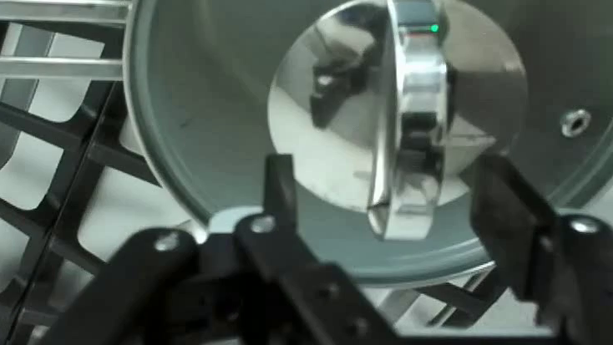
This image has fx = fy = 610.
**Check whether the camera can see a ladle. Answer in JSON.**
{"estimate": false}

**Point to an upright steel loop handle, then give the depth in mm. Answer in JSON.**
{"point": [420, 100], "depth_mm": 162}

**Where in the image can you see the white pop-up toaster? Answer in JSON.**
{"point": null}

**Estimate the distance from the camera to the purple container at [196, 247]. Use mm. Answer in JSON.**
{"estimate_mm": null}

